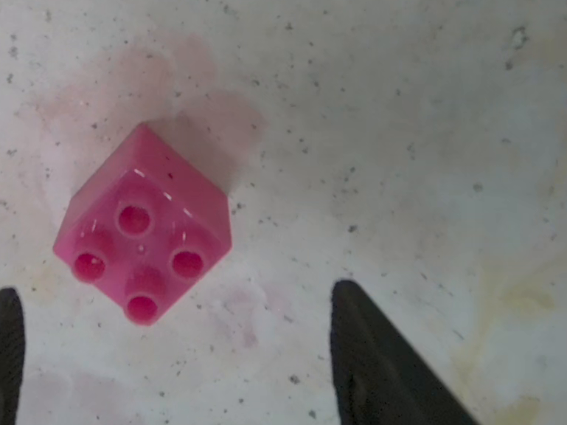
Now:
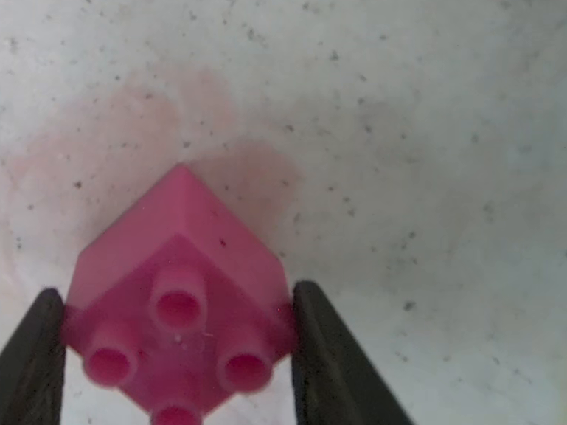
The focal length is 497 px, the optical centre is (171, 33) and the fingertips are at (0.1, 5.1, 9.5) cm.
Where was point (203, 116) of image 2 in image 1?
[190, 72]
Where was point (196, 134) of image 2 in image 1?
[185, 86]
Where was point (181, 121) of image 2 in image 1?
[173, 76]
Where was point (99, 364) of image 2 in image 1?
[81, 266]
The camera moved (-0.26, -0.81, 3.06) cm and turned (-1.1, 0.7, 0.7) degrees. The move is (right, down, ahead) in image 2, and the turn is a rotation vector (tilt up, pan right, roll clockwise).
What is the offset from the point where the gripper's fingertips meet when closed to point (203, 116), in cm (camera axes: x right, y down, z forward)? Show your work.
In image 1: (190, 72)
Lens distortion: small
Corrected for the turn = (190, 72) rotated by (1.1, -0.7, -0.7) degrees = (184, 62)
Disparity in y = 62 − 116 = -54 px
Pixels from centre = 62 − 33 = 29 px
Depth = (focal length × move down − pixels from centre × move ahead) ÷ disparity = (497 × (-0.81) − 29 × 3.06) ÷ (-54) = (-402.57 − 88.74) ÷ (-54) = -491.31 ÷ (-54) = 9.1 cm
Right of the camera = (x − centre x) × depth ÷ focal length = (203 − 171) × 9.1 ÷ 497 = 0.6 cm
Down from the camera = (y − centre y) × depth ÷ focal length = (116 − 33) × 9.1 ÷ 497 = 1.5 cm
Offset = (right, down, depth) − fingertips = (0.6, 1.5, 9.1) − (0.1, 5.1, 9.5) = (0.5, -3.6, -0.4) cm
Between the fingers? no
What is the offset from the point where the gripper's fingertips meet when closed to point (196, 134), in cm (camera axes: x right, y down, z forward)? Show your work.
In image 1: (185, 86)
Lens distortion: small
Corrected for the turn = (185, 86) rotated by (1.1, -0.7, -0.7) degrees = (179, 76)
Disparity in y = 76 − 134 = -58 px
Pixels from centre = 76 − 33 = 43 px
Depth = (focal length × move down − pixels from centre × move ahead) ÷ disparity = (497 × (-0.81) − 43 × 3.06) ÷ (-58) = (-402.57 − 131.58) ÷ (-58) = -534.15 ÷ (-58) = 9.2 cm
Right of the camera = (x − centre x) × depth ÷ focal length = (196 − 171) × 9.2 ÷ 497 = 0.5 cm
Down from the camera = (y − centre y) × depth ÷ focal length = (134 − 33) × 9.2 ÷ 497 = 1.9 cm
Offset = (right, down, depth) − fingertips = (0.5, 1.9, 9.2) − (0.1, 5.1, 9.5) = (0.4, -3.2, -0.3) cm
Between the fingers? no
